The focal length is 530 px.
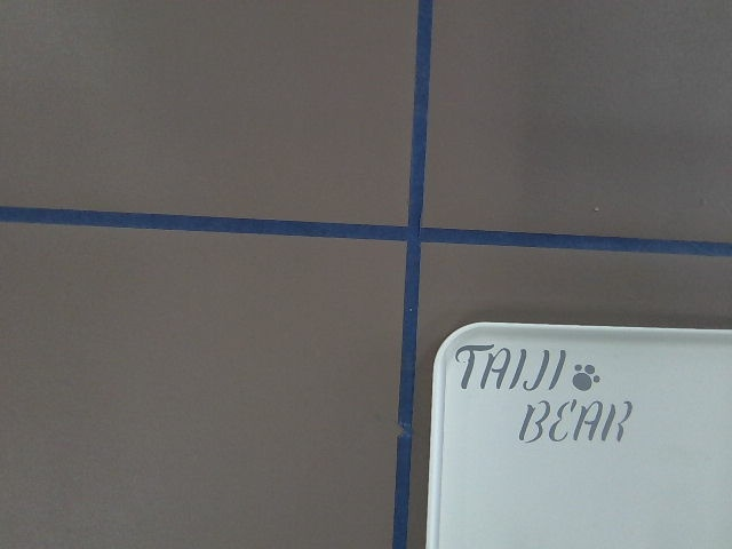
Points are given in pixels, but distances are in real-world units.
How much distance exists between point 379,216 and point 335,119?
0.071 metres

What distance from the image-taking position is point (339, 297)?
0.363 metres

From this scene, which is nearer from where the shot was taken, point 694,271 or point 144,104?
point 144,104

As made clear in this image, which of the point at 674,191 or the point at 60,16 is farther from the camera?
the point at 674,191

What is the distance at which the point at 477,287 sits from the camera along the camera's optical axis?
369 mm

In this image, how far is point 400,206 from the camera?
1.193ft

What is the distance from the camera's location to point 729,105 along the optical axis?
0.376m

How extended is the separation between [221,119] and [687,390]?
37.7cm

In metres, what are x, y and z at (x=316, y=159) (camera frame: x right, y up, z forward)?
(-0.034, 0.080, 0.359)

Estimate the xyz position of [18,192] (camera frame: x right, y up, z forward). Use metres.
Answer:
(-0.227, 0.055, 0.347)

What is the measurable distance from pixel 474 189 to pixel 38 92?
295 millimetres

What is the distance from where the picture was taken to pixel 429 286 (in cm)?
36.7

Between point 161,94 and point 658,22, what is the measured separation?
0.344 m

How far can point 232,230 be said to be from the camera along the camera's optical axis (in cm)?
35.7

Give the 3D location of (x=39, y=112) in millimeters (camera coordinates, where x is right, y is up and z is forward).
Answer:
(-213, 108, 345)

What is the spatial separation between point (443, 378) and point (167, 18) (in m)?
0.301

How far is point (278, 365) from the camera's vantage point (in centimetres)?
36.2

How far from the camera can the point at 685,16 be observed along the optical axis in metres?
0.372

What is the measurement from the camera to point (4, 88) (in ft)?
1.126

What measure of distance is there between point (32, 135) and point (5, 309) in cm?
11.5

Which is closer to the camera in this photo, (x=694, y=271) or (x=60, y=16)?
(x=60, y=16)
